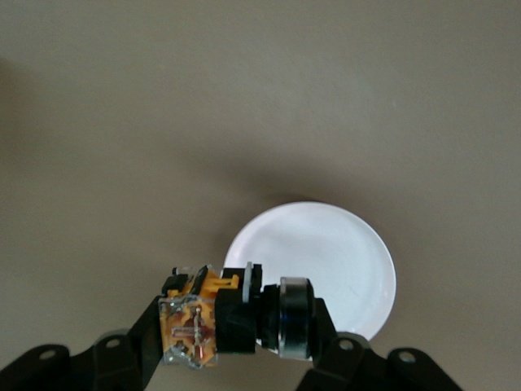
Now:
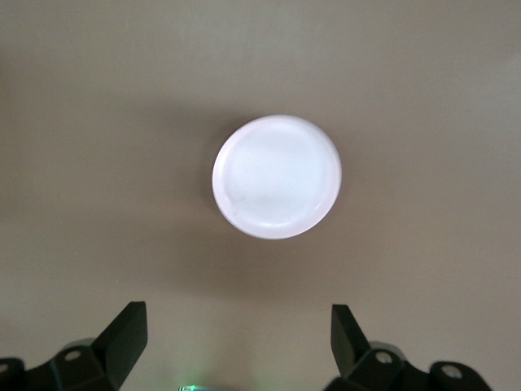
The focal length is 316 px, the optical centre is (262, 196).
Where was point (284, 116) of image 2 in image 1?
[332, 203]
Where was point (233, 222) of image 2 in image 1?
hidden
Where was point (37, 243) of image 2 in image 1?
[7, 291]
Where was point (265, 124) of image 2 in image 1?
[306, 208]
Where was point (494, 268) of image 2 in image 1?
out of view
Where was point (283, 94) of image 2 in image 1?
[336, 174]
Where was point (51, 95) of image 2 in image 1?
[62, 128]
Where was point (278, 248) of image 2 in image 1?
[292, 366]
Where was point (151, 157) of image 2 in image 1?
[157, 220]
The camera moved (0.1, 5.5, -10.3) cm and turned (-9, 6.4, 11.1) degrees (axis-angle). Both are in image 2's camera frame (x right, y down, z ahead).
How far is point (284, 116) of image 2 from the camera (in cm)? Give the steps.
In image 1: (332, 203)
Lens distortion: small
Without the rotation = (332, 203) rotated by (9, -6.4, -11.1) degrees = (292, 143)
Shift in y = 143 - 116 = 27 px
Pixels from centre = 143 - 196 = -53 px
Depth = (focal length * move down - pixels from centre * move ahead) / shift = (316 * 5.5 - (-53) * (-10.3)) / 27 = (1738 - 545.9) / 27 = 1192.1 / 27 = 44.2 cm
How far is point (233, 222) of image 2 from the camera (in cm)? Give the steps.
In image 1: hidden, so can't triangulate
Depth ≈ 48.4 cm
